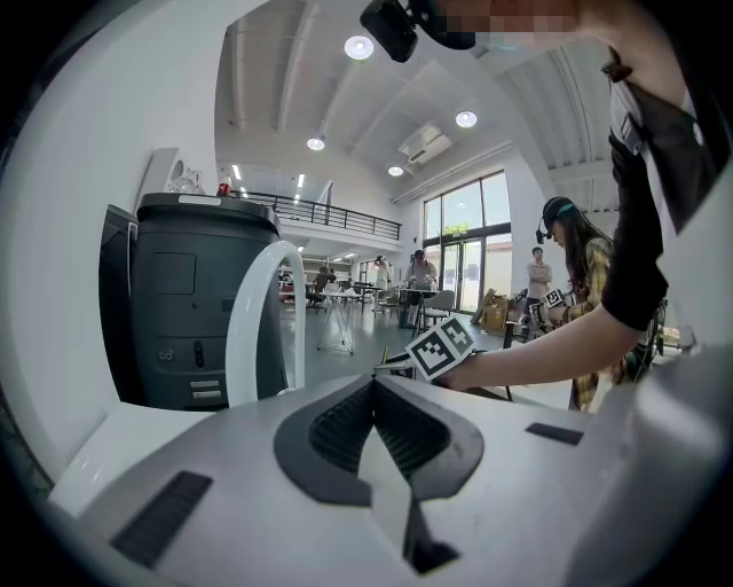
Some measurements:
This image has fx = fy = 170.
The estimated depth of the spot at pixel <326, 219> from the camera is 5.5 m.
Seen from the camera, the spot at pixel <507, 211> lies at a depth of 3.7 m.
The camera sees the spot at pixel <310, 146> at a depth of 4.0 m.
